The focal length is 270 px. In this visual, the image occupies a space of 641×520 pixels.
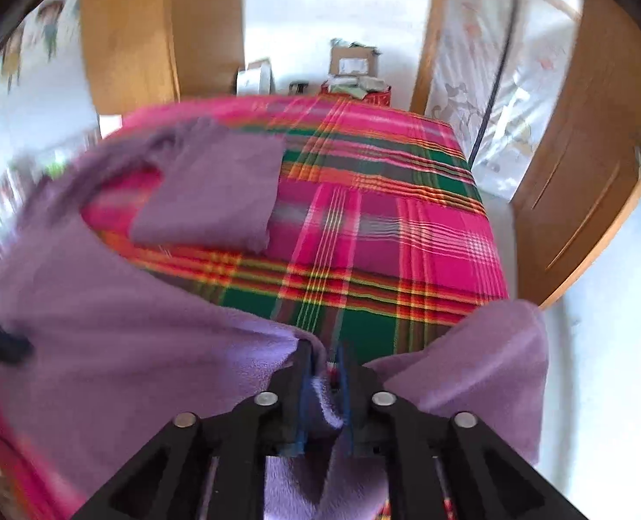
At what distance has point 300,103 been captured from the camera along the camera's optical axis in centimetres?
43.5

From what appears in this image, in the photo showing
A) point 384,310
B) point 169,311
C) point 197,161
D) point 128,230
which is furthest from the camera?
point 197,161

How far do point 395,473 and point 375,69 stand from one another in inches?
54.87

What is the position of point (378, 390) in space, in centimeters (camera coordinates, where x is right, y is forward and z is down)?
(2.0, 8.3, 4.5)

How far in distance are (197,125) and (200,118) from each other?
17mm

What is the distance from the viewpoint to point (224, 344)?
136mm

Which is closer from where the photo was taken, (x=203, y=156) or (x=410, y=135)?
(x=203, y=156)

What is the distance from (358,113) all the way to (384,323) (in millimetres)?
386

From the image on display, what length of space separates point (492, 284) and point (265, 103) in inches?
18.90

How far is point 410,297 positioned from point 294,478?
0.443ft

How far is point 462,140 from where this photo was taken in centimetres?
138.5

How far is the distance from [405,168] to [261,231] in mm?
194

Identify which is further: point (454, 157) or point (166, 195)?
point (454, 157)

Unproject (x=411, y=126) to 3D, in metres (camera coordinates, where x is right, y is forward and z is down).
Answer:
(0.151, 0.391, -0.228)

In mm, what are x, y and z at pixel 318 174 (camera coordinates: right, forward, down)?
(-2, 269, -90)

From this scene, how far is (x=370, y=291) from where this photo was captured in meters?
0.18

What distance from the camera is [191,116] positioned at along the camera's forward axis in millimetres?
414

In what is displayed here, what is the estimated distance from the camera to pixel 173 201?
0.689ft

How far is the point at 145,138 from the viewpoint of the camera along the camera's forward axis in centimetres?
26.9

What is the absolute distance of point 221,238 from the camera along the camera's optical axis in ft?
0.62

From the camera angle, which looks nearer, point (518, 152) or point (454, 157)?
point (454, 157)

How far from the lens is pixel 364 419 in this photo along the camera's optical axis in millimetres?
70

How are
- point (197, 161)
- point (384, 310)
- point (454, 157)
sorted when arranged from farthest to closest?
1. point (454, 157)
2. point (197, 161)
3. point (384, 310)
